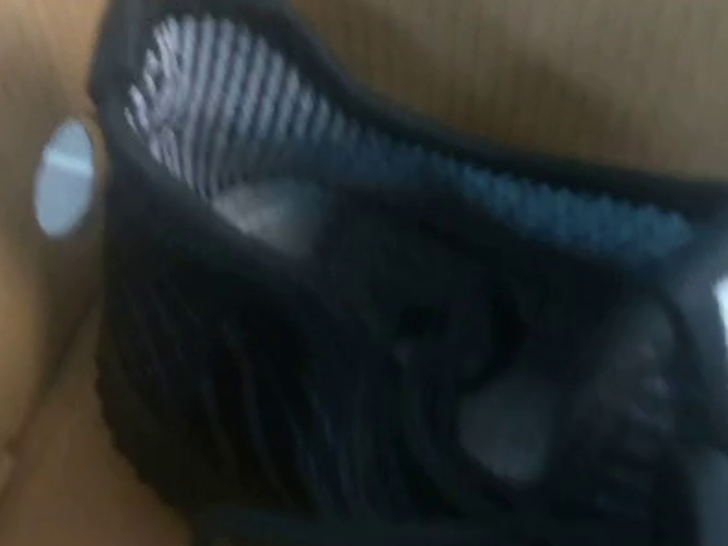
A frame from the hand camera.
closest to lens, the surface at (188, 446) or the shoe near (349, 413) = shoe near (349, 413)
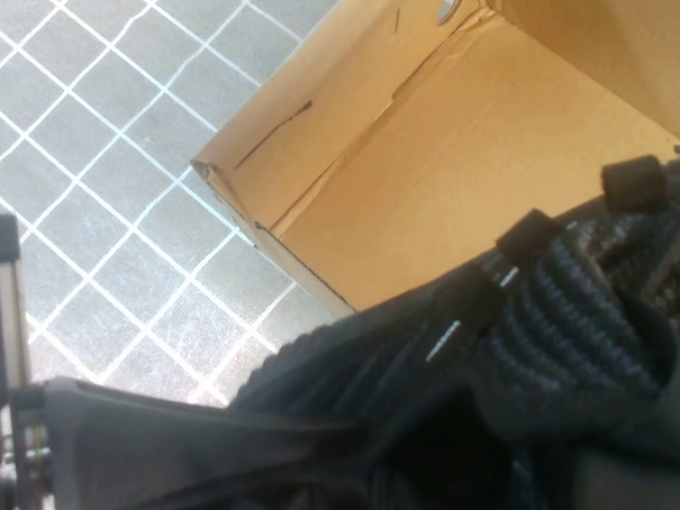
closest to lens, the box floor near (452, 173) or the surface at (242, 198) = surface at (242, 198)
